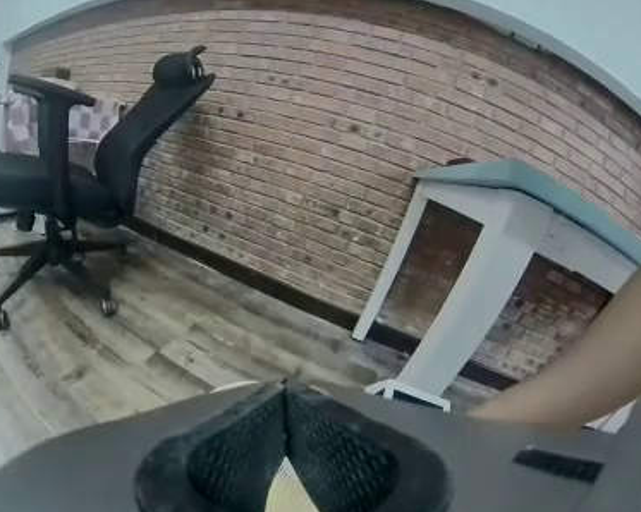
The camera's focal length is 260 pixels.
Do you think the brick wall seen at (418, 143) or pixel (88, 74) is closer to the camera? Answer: The brick wall seen at (418, 143)
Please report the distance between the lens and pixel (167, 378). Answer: Roughly 25.2 inches
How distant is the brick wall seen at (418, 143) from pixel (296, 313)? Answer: Roughly 35.1 inches
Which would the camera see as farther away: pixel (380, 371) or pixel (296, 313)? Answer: Pixel (296, 313)
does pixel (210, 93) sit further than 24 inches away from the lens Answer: Yes
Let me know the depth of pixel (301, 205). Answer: Roughly 43.4 inches
